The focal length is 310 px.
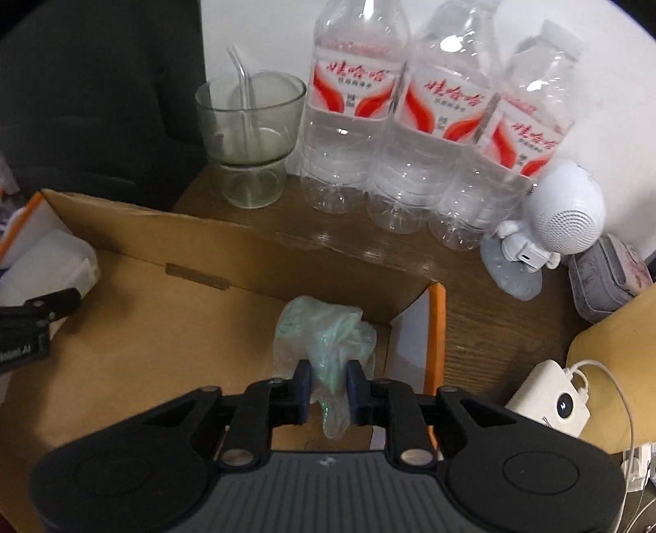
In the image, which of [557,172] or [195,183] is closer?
[557,172]

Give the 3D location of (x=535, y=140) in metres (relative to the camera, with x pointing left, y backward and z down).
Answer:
(-0.139, -0.151, -0.104)

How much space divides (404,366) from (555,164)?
0.661ft

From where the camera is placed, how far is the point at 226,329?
0.21m

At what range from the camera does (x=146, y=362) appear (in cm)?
18.5

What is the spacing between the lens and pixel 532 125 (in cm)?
14.4

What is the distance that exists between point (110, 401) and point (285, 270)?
6.20 inches

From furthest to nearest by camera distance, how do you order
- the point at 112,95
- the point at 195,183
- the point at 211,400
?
the point at 195,183 → the point at 112,95 → the point at 211,400

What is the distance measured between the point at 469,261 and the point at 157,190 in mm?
290

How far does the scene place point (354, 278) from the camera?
0.592 ft

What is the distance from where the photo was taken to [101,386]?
0.555 ft

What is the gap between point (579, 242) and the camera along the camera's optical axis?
0.18 meters

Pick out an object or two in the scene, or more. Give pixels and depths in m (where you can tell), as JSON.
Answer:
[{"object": "glass cup", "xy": [250, 135]}, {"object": "white astronaut speaker", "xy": [554, 217], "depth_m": 0.184}, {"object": "white power bank", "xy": [554, 406], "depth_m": 0.165}, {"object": "crumpled pale green plastic bag", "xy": [328, 336], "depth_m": 0.140}, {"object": "grey pouch", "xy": [607, 279]}]

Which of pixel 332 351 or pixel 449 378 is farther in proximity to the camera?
pixel 449 378

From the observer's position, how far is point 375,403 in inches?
3.70

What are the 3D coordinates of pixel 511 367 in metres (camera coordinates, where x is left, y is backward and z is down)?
(-0.157, -0.223, 0.062)

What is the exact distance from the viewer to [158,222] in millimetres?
171

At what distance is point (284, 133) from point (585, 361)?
0.30 metres
